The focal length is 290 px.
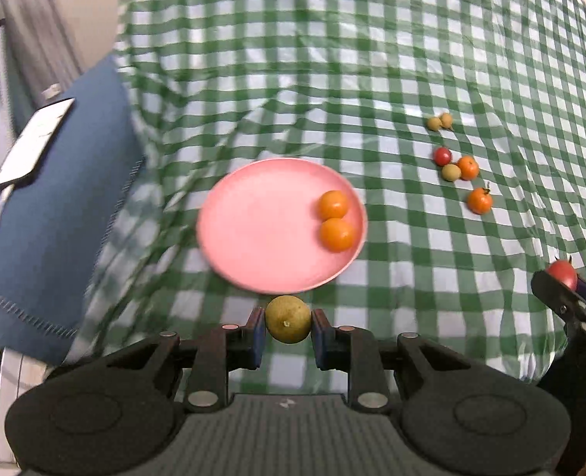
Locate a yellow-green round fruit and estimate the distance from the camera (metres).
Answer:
(288,322), 0.130 metres

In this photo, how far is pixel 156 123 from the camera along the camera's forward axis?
16.21 inches

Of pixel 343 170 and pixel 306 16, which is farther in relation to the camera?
pixel 306 16

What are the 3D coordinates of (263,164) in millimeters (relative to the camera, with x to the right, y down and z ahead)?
(-40, -101, 385)

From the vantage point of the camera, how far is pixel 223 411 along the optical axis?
0.054 meters

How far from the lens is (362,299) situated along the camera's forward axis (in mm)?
303

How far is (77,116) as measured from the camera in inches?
10.97

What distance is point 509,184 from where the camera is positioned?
0.392m

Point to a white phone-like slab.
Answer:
(33, 141)

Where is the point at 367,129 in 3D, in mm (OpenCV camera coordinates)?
(126, -182, 449)

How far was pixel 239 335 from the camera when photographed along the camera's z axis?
10.1cm

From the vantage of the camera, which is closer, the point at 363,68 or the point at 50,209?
the point at 50,209

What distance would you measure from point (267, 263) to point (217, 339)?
0.235 meters

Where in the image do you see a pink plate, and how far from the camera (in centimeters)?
[258,226], 35.1 centimeters

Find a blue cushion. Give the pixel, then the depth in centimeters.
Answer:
(53, 226), 22.3 centimeters

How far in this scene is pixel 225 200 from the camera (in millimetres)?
362

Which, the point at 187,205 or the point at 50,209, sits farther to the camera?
the point at 187,205

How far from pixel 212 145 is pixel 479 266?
1.405 ft

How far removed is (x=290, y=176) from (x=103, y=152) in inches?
10.07

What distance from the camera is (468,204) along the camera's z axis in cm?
36.7

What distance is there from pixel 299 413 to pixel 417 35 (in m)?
0.657
